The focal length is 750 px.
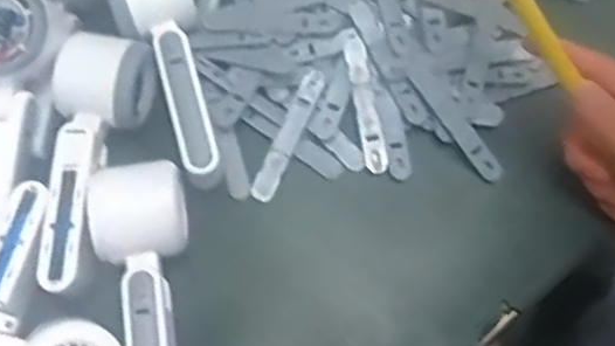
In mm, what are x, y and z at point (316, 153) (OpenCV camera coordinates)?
(6, -13, 504)

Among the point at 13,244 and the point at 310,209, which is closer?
the point at 13,244

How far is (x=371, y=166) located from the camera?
504 millimetres

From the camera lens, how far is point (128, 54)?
48.1 cm

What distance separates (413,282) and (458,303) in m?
0.031

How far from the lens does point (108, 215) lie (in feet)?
1.447

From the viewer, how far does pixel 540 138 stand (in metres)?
0.515

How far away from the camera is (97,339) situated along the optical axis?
0.410m

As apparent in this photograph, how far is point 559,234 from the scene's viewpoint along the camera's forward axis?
1.603ft

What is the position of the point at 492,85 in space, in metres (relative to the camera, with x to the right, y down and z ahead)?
(0.129, -0.061, 0.519)

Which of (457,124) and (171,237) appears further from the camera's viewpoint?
(457,124)

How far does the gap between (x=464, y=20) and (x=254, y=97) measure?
0.156 metres

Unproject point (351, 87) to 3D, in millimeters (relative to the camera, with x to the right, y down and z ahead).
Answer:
(30, -59, 510)

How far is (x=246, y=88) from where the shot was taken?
0.512 metres

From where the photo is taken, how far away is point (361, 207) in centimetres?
49.7

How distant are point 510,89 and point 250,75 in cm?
18.2

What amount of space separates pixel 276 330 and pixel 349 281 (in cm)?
5.5

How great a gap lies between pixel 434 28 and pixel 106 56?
8.70 inches

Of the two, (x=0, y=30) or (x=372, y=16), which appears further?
(x=372, y=16)

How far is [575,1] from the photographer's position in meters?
0.554

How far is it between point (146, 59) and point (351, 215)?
17.1cm
